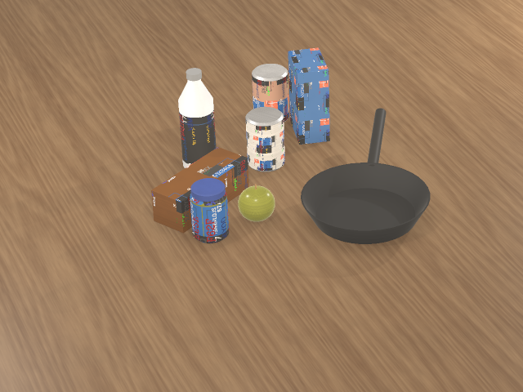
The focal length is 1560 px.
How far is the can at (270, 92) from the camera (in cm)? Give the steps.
Actual size ≈ 7.4 cm
Endpoints: (252, 93), (288, 92)
Apparent size = √((288 - 252)² + (93 - 92)²) = 36 px
Depth = focal length × actual size / apparent size = 1560 × 7.4 / 36 = 320.7 cm
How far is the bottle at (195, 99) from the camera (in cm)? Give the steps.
Actual size ≈ 18.1 cm
Endpoints: (193, 68), (199, 157)
Apparent size = √((199 - 193)² + (157 - 68)²) = 89 px
Depth = focal length × actual size / apparent size = 1560 × 18.1 / 89 = 317.3 cm
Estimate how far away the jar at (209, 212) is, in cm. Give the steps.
Actual size ≈ 11.8 cm
Endpoints: (207, 178), (211, 242)
Apparent size = √((211 - 207)² + (242 - 178)²) = 64 px
Depth = focal length × actual size / apparent size = 1560 × 11.8 / 64 = 287.6 cm
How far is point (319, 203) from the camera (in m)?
2.949
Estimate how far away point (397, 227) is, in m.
2.804
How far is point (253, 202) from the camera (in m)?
2.873
